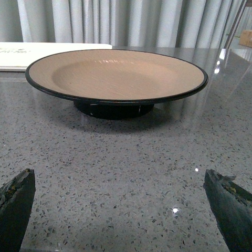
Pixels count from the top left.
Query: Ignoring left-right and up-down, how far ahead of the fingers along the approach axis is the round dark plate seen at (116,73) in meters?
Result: 0.256 metres.
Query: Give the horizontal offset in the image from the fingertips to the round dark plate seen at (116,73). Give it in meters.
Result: Right by 0.020 metres.
